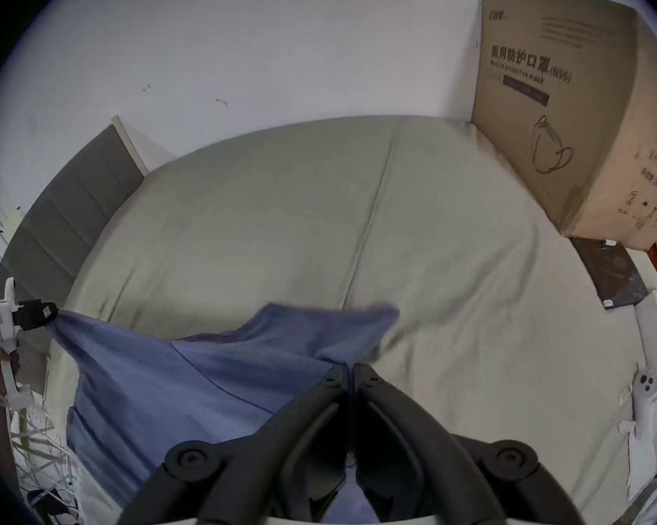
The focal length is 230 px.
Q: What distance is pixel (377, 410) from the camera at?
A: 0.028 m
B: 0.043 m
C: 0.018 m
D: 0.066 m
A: D
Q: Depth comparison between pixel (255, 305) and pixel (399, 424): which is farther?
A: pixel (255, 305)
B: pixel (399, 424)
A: A
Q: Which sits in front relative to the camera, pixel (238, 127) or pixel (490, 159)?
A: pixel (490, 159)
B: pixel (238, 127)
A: A
